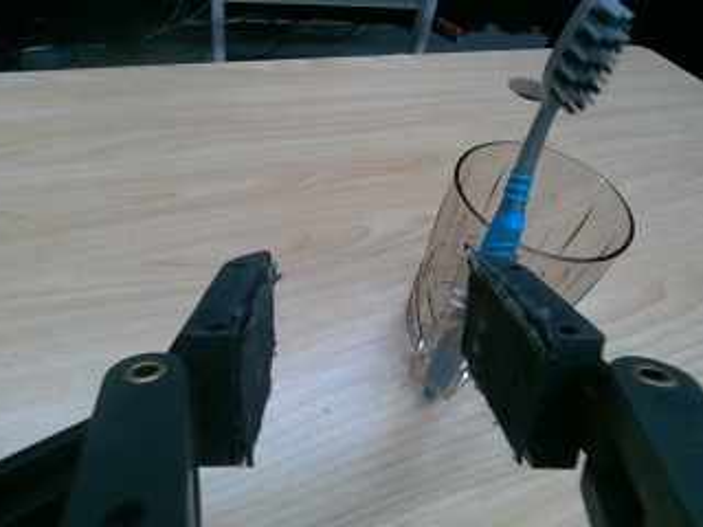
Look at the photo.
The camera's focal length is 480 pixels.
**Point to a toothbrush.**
<519, 203>

